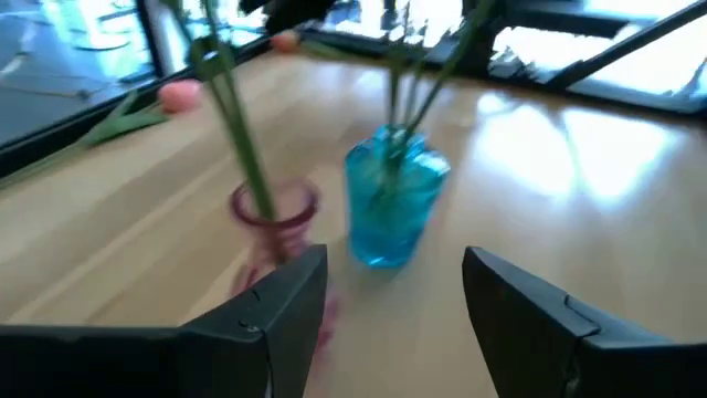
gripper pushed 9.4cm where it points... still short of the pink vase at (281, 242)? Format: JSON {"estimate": false}
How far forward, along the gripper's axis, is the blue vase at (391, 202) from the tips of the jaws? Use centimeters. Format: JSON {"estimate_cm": 13.1}
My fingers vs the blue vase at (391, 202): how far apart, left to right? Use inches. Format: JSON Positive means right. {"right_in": 0.5}
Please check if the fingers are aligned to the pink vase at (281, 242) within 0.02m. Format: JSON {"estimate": false}
